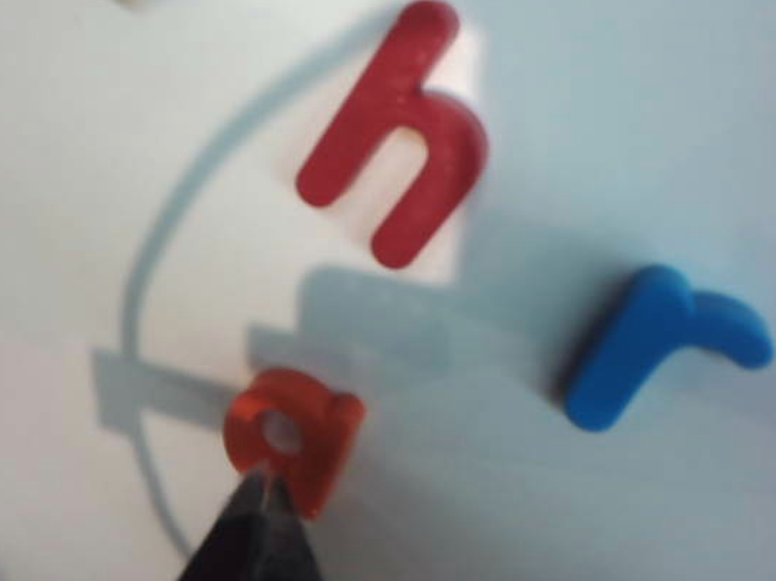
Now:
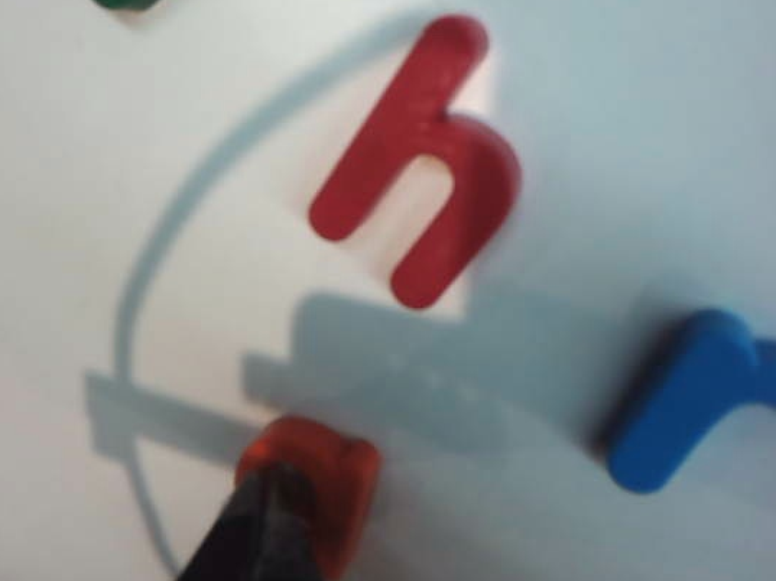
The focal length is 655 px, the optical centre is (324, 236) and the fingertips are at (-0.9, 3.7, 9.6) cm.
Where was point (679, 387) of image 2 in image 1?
[626, 332]
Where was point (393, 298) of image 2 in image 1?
[374, 260]
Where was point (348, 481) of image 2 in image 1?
[336, 431]
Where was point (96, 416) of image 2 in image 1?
[102, 393]
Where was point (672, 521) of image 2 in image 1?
[621, 457]
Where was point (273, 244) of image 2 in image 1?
[264, 213]
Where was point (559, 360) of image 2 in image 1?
[522, 314]
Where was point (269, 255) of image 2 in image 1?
[261, 223]
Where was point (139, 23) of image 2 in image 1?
[138, 6]
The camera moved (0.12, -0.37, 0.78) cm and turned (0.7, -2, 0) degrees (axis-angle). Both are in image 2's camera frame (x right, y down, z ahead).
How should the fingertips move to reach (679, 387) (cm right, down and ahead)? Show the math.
Same point in image 1: (626, 332)
Lens distortion: small
With the camera's turn undone = (626, 332) rotated by (-0.7, 2, 0) degrees = (655, 342)
Disparity in y = 342 - 387 = -45 px
Pixels from centre = 342 - 236 = 106 px
Depth = (focal length × move down - pixels from centre × move ahead) / disparity = (655 × (-0.37) - 106 × 0.78) / (-45) = (-242.35 - 82.68) / (-45) = -325.03 / (-45) = 7.2 cm
Right of the camera = (x - centre x) × depth / focal length = (679 - 324) × 7.2 / 655 = 3.9 cm
Down from the camera = (y - centre y) × depth / focal length = (387 - 236) × 7.2 / 655 = 1.7 cm
From the fingertips = (right, down, depth) - fingertips = (3.9, 1.7, 7.2) - (-0.9, 3.7, 9.6) = (4.8, -2.0, -2.4) cm
If I closed now, would that point be between the fingertips? no
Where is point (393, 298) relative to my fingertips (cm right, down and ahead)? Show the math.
Same point in image 1: (374, 260)
Lens distortion: small
With the camera's turn undone = (374, 260) rotated by (-0.7, 2, 0) degrees = (397, 268)
Disparity in y = 268 - 298 = -30 px
Pixels from centre = 268 - 236 = 32 px
Depth = (focal length × move down - pixels from centre × move ahead) / disparity = (655 × (-0.37) - 32 × 0.78) / (-30) = (-242.35 - 24.96) / (-30) = -267.31 / (-30) = 8.9 cm
Right of the camera = (x - centre x) × depth / focal length = (393 - 324) × 8.9 / 655 = 0.9 cm
Down from the camera = (y - centre y) × depth / focal length = (298 - 236) × 8.9 / 655 = 0.8 cm
From the fingertips = (right, down, depth) - fingertips = (0.9, 0.8, 8.9) - (-0.9, 3.7, 9.6) = (1.8, -2.9, -0.7) cm
If I closed now, would that point be between the fingertips? no
